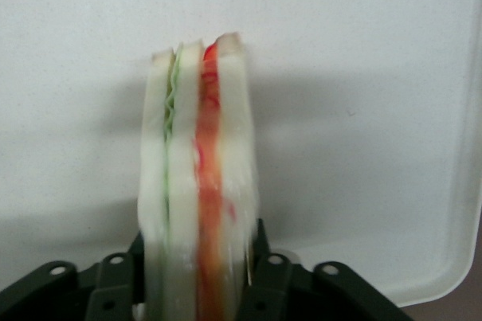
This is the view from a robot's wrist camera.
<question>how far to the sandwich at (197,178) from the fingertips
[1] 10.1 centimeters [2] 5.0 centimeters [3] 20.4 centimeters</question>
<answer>2</answer>
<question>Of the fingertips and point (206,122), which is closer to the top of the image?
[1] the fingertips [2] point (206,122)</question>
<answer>2</answer>
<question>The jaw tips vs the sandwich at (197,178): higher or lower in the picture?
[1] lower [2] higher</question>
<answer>1</answer>
